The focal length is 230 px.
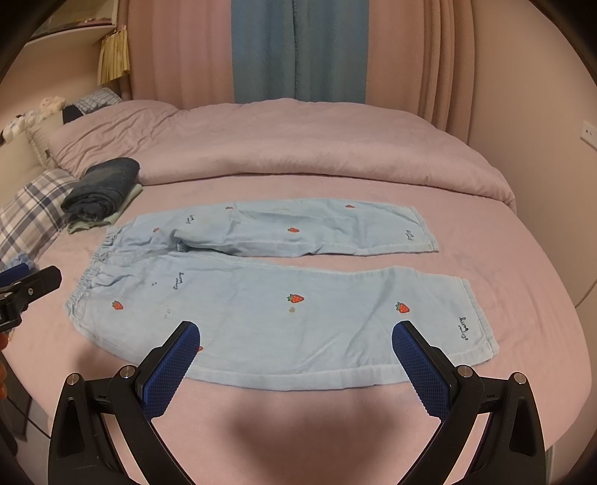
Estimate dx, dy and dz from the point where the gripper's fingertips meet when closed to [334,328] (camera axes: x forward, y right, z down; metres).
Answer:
(0.103, 0.039, 0.041)

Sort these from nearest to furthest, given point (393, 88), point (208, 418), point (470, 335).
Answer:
point (208, 418)
point (470, 335)
point (393, 88)

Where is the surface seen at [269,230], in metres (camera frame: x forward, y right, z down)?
(0.354, -0.041, -0.038)

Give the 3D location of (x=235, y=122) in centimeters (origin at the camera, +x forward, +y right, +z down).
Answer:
(74.1, -22.7, -49.3)

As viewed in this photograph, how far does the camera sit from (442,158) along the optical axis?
485mm

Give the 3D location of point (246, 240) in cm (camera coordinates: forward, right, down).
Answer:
(32.7, -7.2, -2.0)

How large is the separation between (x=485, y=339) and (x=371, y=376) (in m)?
0.164

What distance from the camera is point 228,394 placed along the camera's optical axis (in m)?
0.180

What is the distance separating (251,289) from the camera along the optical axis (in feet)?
0.895

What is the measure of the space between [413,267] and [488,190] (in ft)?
1.556

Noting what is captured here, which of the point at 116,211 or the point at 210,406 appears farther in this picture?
the point at 116,211

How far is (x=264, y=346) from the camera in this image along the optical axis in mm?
216

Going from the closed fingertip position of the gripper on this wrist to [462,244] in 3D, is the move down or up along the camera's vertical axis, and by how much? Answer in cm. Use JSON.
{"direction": "up", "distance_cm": 5.4}

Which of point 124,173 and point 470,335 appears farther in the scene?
point 124,173

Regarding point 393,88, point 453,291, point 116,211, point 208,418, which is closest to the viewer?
point 208,418

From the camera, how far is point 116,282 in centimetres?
28.4

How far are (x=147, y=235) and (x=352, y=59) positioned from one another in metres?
1.133

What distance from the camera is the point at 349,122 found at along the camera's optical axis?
68.4cm

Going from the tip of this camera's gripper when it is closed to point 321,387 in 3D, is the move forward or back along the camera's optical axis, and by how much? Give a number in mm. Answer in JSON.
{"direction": "forward", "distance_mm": 55}

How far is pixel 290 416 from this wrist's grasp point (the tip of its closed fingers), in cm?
11.0

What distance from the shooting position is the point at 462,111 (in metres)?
0.823

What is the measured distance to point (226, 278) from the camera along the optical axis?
28.5 centimetres

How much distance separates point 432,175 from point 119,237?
0.736 meters

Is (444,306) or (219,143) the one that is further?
(219,143)

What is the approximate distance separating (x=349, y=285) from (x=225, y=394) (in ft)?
0.627

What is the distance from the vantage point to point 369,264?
1.026 feet

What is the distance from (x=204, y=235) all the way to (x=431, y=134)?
82.0 cm
